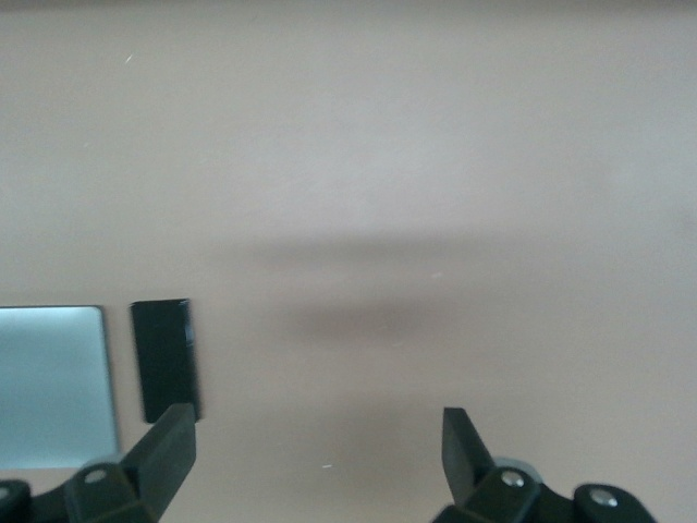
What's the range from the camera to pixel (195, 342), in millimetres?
523
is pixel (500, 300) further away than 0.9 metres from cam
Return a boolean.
false
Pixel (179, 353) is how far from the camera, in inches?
21
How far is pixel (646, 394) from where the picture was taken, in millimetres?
525
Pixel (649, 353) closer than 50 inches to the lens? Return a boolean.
true
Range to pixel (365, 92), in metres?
0.48
